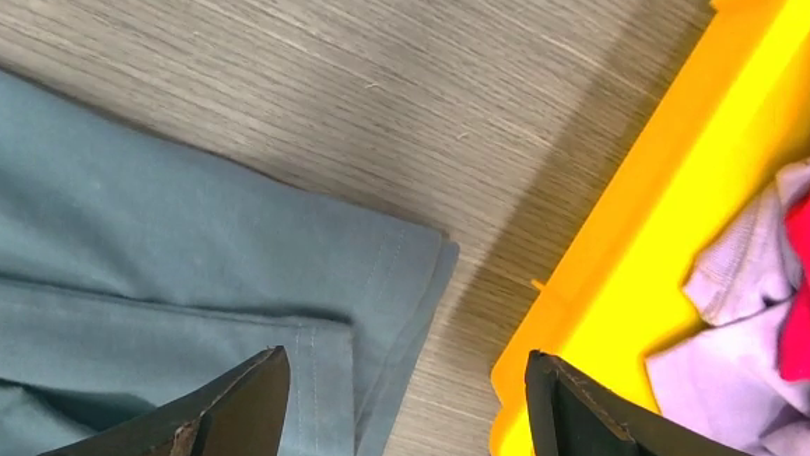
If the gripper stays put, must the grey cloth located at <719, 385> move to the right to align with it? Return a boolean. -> false
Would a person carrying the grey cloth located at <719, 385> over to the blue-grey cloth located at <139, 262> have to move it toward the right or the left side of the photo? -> left
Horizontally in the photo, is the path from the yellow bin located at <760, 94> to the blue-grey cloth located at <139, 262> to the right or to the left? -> left
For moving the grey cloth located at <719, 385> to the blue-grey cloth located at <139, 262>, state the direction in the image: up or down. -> up
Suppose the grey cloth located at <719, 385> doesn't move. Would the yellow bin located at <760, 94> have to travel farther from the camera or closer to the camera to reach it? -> farther
